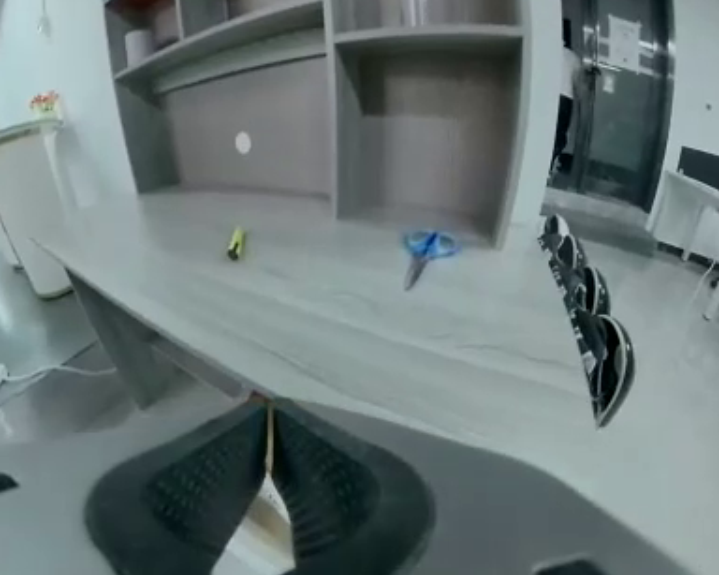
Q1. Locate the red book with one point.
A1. Not visible

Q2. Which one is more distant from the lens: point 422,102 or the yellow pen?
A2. point 422,102

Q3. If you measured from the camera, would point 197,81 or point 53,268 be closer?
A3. point 197,81

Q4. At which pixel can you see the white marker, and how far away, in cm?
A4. Not in the image

